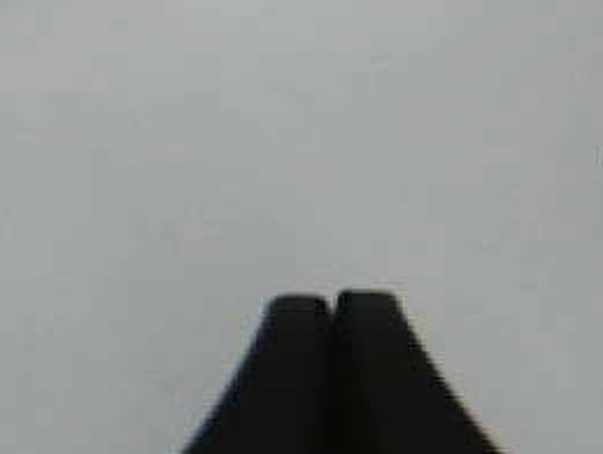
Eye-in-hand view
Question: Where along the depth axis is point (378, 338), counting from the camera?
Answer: Around 4.2 inches.

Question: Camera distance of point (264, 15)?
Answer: Depth: 19.8 inches.

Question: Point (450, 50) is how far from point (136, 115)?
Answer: ~5.3 inches

